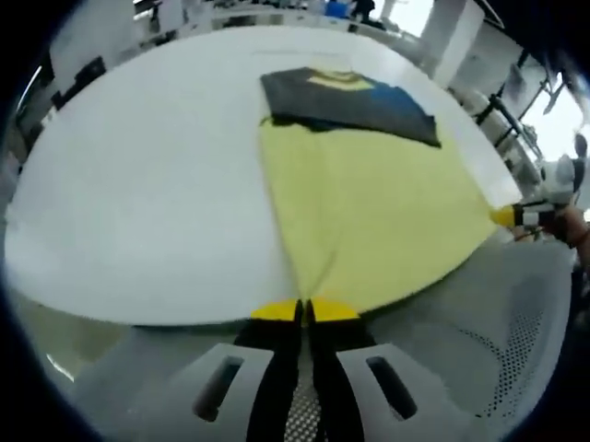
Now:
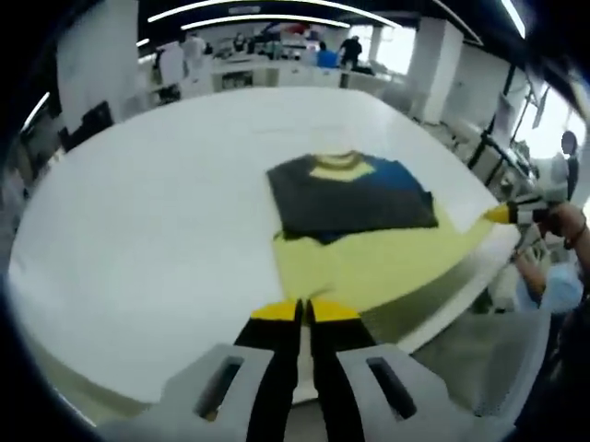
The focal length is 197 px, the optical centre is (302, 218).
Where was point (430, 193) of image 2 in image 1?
[432, 118]
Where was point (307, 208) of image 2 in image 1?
[300, 103]
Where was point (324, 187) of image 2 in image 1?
[321, 90]
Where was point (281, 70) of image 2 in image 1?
[286, 16]
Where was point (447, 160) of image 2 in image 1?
[452, 105]
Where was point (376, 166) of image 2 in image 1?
[376, 85]
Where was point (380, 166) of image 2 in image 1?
[380, 86]
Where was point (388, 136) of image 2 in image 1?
[392, 71]
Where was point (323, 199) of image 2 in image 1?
[318, 98]
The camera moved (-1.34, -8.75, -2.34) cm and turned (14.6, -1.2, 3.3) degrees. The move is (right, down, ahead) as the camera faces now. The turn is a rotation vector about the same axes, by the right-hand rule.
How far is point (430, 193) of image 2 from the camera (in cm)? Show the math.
Match in image 1: (432, 118)
Lens distortion: too large to triangulate
Estimated depth ≈ 36.8 cm
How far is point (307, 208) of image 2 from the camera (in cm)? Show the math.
Match in image 1: (300, 103)
Lens distortion: too large to triangulate
Estimated depth ≈ 32.4 cm
